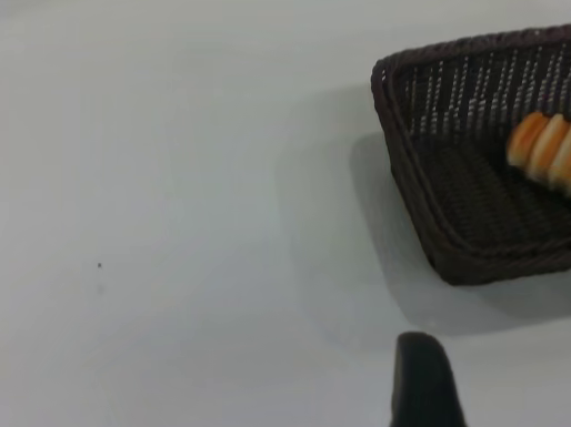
The camera sees point (293, 194) at a depth of 0.571 m.
The camera sees point (383, 233) at a depth of 0.546 m.
The camera sees the basket at (426, 220) at a depth of 0.438 m.
The camera sees point (242, 53) at a depth of 0.671 m.
The camera sees point (30, 239) at a depth of 0.551 m.
The camera sees point (48, 72) at a depth of 0.659 m.
